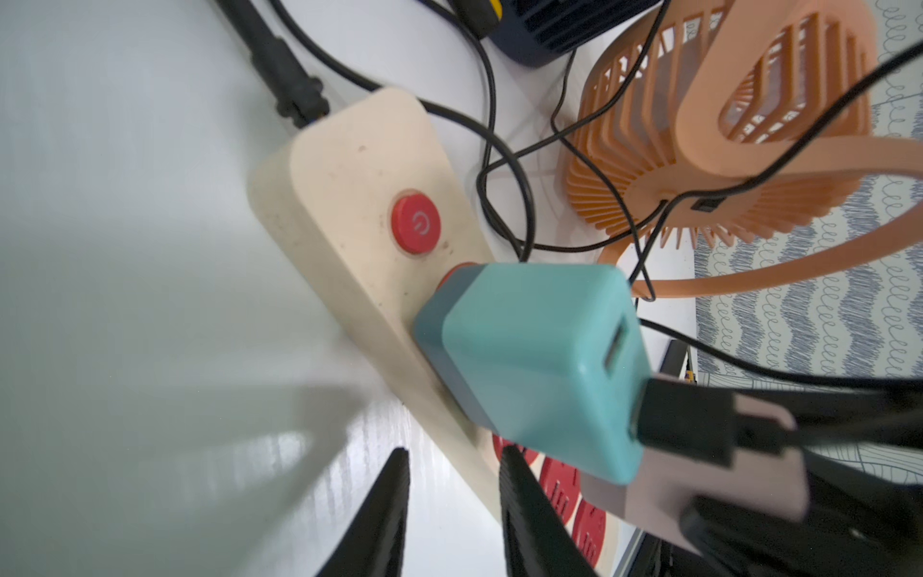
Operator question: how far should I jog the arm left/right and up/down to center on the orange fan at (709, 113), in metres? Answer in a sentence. To aim the arm at the orange fan at (709, 113), jog it 0.101 m to the right and 0.086 m up.
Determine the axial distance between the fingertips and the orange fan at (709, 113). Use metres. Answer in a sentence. The along-axis distance from the fingertips to the orange fan at (709, 113) works out to 0.081 m.
